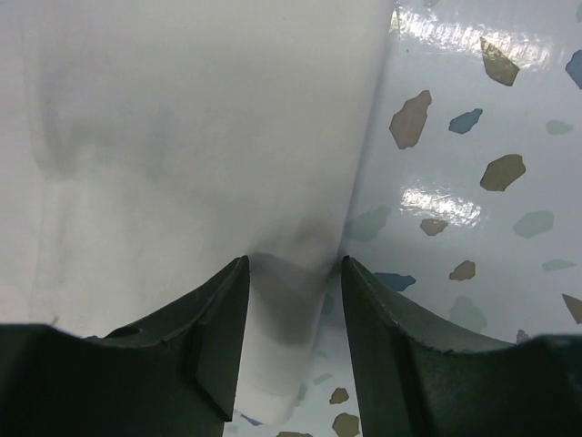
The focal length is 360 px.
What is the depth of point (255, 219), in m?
0.148
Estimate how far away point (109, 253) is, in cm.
16.3
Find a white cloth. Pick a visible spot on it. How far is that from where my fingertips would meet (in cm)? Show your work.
Where the fingertips would meet: at (294, 267), depth: about 14.9 cm
White cloth: at (198, 127), depth: about 13.7 cm
Forward = object depth - fingertip depth = 13.7 - 14.9 = -1.2 cm
Right of the fingertips: about -3.7 cm
Down from the fingertips: about -5.5 cm
Straight-line distance = sqrt(forward^2 + right^2 + down^2) = sqrt((-1.2)^2 + (-3.7)^2 + (-5.5)^2) = 6.7 cm
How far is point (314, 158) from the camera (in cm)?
13.6
